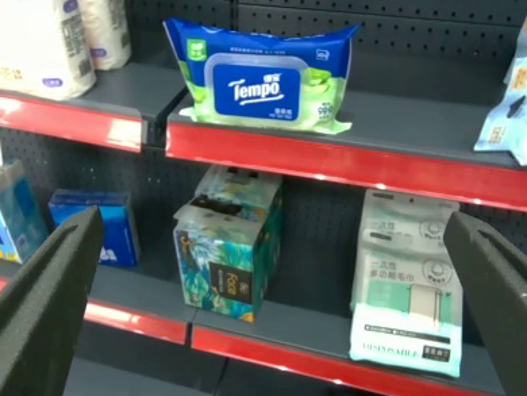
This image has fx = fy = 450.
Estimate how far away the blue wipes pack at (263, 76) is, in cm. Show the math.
Physical size ≈ 18.0 cm
Edge pixels: (182, 73), (347, 80)
Apparent size = √((347 − 182)² + (80 − 73)²) = 165 px
Distance from the camera = focal length × physical size ÷ apparent size = 450 × 18.0 ÷ 165 = 49.1 cm
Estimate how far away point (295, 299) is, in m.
0.828
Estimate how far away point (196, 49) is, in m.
0.476
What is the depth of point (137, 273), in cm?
86.0
